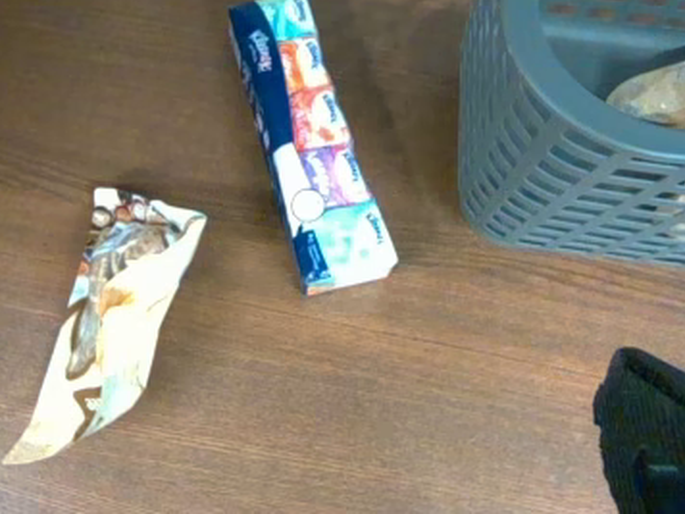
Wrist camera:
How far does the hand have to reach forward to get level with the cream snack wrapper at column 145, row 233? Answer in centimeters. Approximately 33.7 centimeters
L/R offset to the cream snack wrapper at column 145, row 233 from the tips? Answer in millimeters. Left by 108 millimeters
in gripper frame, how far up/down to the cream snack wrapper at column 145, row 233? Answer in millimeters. Down by 183 millimeters
